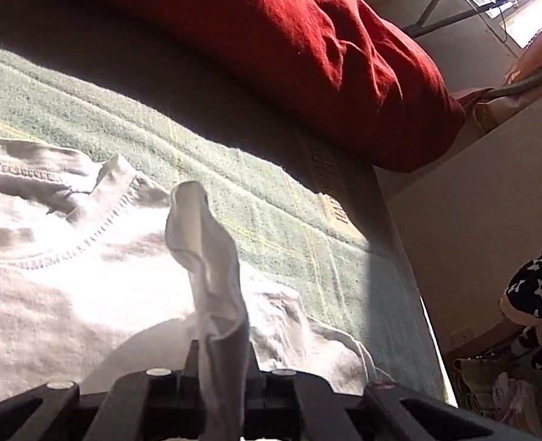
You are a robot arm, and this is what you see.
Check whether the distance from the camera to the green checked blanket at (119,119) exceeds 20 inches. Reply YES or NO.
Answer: NO
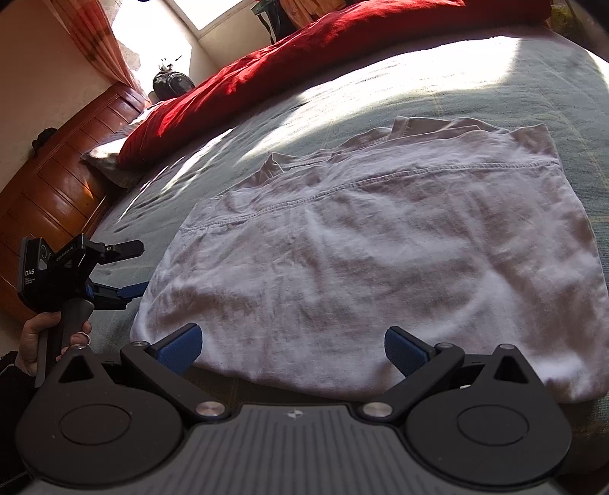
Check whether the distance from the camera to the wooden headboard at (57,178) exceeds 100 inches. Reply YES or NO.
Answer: NO
